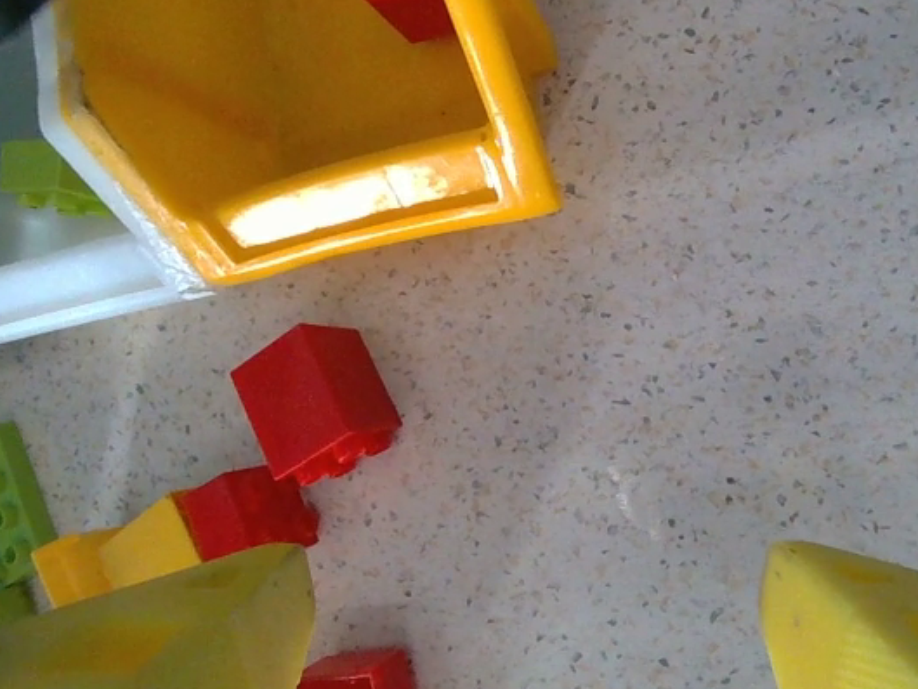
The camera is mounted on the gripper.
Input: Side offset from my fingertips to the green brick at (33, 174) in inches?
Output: left by 7.3 in
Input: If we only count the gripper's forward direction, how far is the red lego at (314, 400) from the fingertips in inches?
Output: 4.1 in
